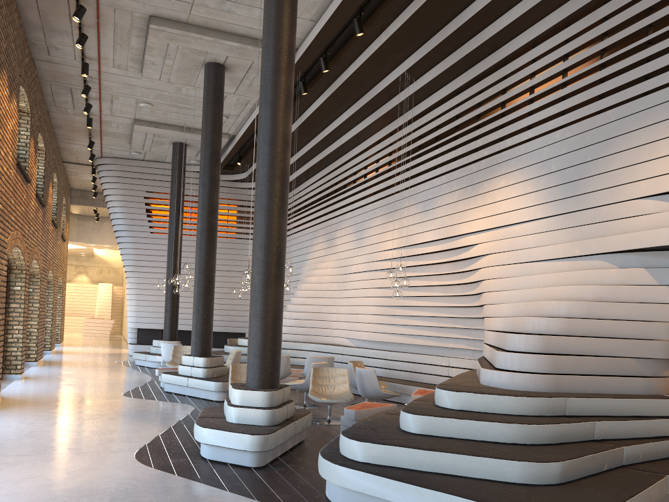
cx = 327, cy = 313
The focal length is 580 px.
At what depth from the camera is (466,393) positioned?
5.10 metres

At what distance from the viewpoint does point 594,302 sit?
5.80 meters

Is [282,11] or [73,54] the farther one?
[73,54]

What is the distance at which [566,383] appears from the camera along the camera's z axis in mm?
5384

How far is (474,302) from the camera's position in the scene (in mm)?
9105

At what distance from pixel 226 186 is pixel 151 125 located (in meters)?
4.52

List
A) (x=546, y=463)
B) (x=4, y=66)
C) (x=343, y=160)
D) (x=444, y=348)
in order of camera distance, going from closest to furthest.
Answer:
(x=546, y=463)
(x=4, y=66)
(x=444, y=348)
(x=343, y=160)

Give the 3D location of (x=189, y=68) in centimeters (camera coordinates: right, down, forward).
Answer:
(-257, -454, 1067)

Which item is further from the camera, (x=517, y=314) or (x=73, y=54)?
(x=73, y=54)

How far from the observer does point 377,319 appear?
11658mm

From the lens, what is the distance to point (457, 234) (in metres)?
8.94

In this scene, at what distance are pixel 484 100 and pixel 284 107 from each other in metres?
3.79

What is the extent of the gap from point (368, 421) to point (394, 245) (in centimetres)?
601

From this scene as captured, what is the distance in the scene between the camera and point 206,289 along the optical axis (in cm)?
1034

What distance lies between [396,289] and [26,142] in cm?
770

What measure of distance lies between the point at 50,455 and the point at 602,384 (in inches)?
214

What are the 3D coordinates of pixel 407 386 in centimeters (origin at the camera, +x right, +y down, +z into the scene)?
(144, 132, 1036)

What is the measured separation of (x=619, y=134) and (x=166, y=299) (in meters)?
11.9

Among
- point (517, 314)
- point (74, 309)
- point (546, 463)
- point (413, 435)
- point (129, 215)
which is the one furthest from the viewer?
point (74, 309)

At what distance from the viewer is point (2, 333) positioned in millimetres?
9083

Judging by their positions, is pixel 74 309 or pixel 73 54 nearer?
pixel 73 54

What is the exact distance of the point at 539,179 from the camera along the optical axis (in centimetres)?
728

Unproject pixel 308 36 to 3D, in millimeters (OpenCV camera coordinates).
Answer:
(-325, -4554, 9473)
